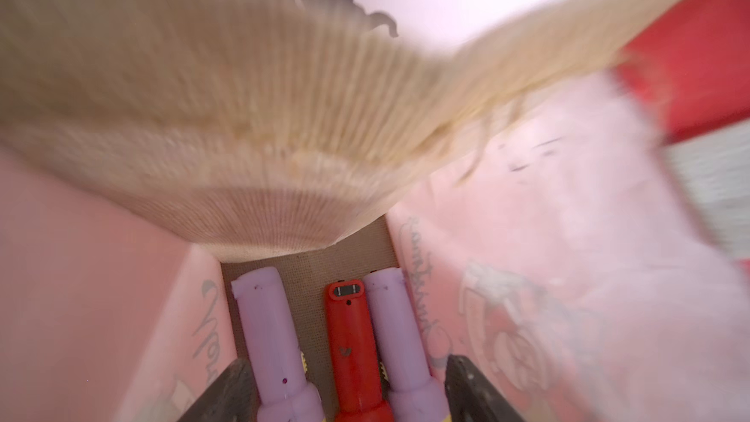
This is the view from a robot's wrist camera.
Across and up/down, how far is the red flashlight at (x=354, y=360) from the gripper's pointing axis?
right 0.7 cm, then down 10.0 cm

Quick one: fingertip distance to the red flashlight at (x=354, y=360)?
13.1 cm

